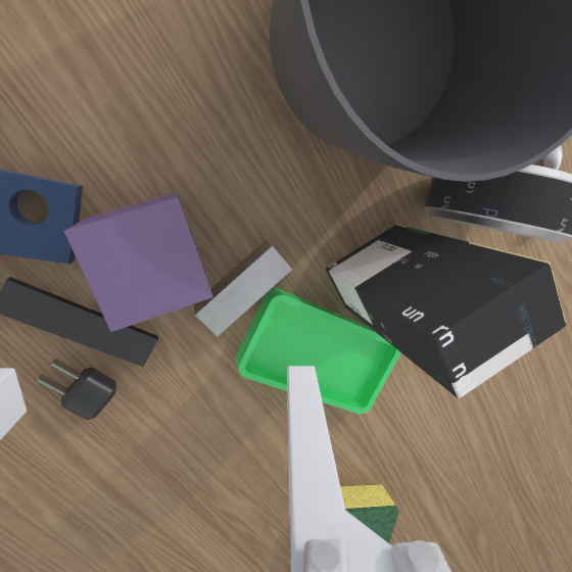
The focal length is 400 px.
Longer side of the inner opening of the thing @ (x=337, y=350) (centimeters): 10
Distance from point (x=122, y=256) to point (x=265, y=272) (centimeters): 9
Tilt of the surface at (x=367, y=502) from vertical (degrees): 2
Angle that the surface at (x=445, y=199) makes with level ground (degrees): 84
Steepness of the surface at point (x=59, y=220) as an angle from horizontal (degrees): 0
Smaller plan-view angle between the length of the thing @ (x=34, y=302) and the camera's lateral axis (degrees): 31
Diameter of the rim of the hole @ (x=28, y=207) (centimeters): 2
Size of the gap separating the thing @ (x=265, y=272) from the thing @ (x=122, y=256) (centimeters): 1
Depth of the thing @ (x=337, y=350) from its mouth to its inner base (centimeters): 1
